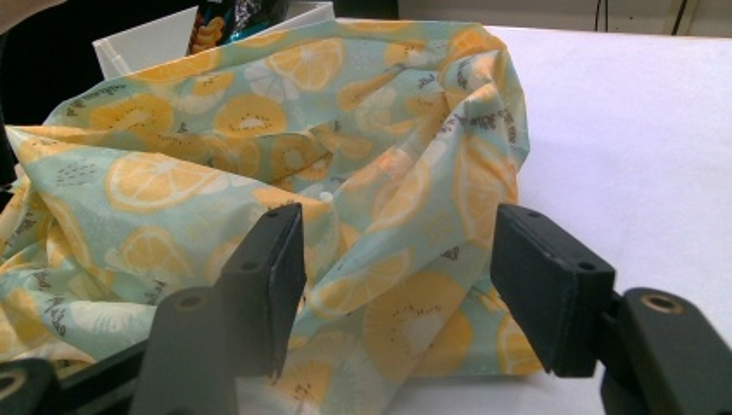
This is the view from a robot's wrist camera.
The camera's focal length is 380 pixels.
[request] I want the one farther from the camera, the spot at pixel (644, 118) or the spot at pixel (634, 246). Reply in plain English.
[reply] The spot at pixel (644, 118), by depth.
[request] depth from camera for the spot at pixel (382, 267)
Reply in plain English.
[reply] Estimated at 5.0 inches.
[request] Depth order question: does the spot at pixel (593, 130) come after the spot at pixel (140, 253) going away from the camera? Reply YES or NO.
[reply] YES.
[request] How distant is the spot at pixel (477, 170) from the spot at pixel (140, 253)? Reply in plain English.
[reply] That's roughly 5.9 inches.
[request] If I drew a straight line from the spot at pixel (593, 130) to the spot at pixel (634, 246), how long would it be? Reply in plain English.
[reply] Straight line: 4.6 inches.
[request] How much further from the camera does the spot at pixel (475, 33) appear to be than the spot at pixel (477, 170)? Reply in plain English.
[reply] The gap is 2.3 inches.
[request] dist the spot at pixel (644, 118) to the spot at pixel (382, 267)? Reply in plain English.
[reply] Somewhere around 10.6 inches.
